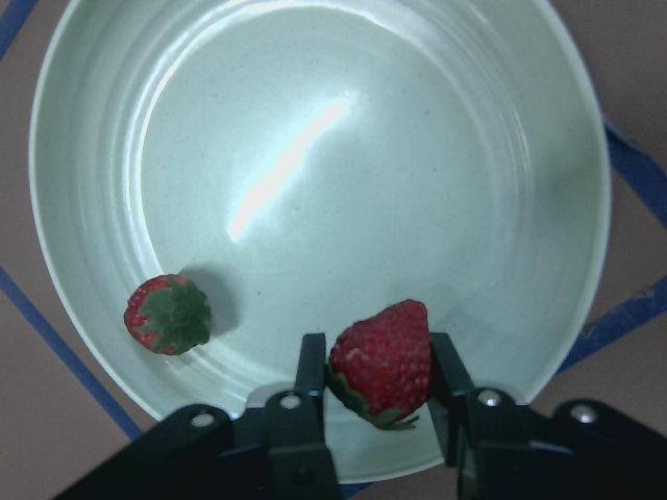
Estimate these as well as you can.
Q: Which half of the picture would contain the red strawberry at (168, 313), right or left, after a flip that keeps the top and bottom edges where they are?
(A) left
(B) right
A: (B)
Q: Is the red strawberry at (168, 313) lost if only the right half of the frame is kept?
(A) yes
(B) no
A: (A)
